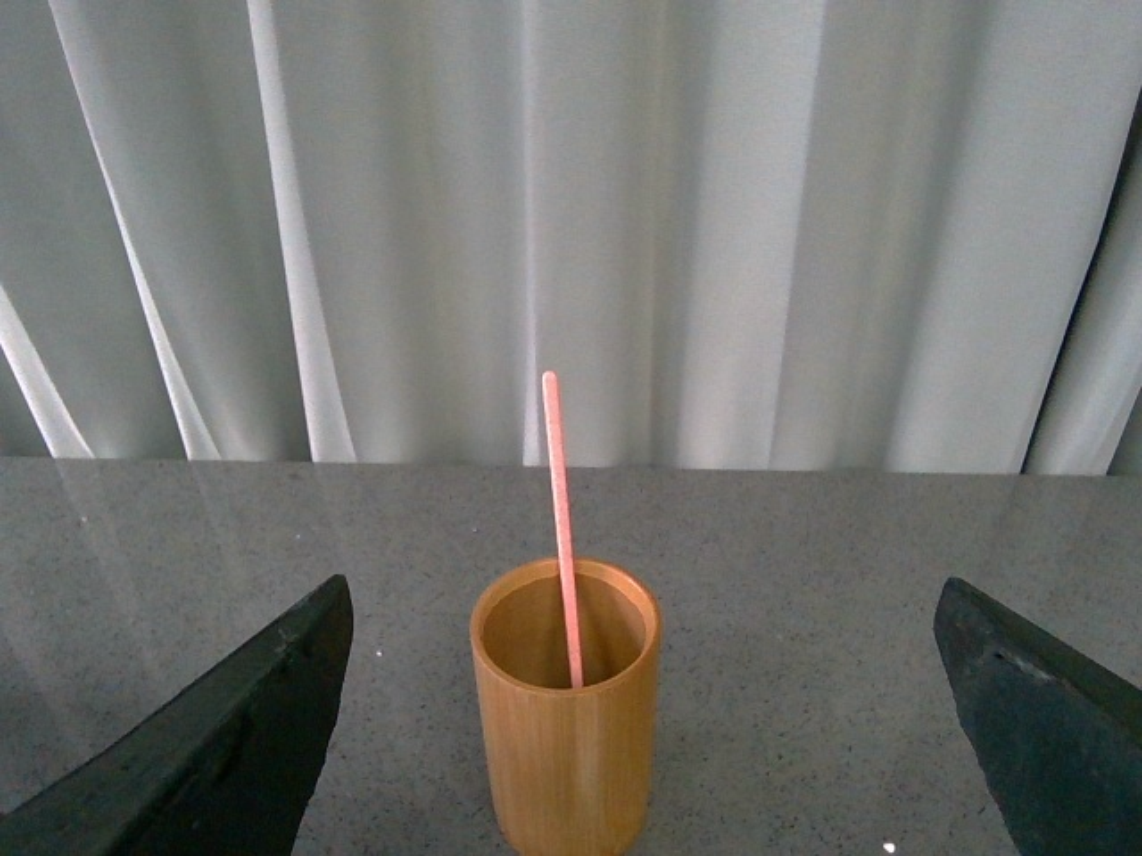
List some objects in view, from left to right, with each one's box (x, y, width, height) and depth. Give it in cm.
- gray curtain: [0, 0, 1142, 473], 53.4 cm
- orange cup: [469, 558, 193, 298], 29.7 cm
- pink stick: [542, 371, 41, 317], 32.9 cm

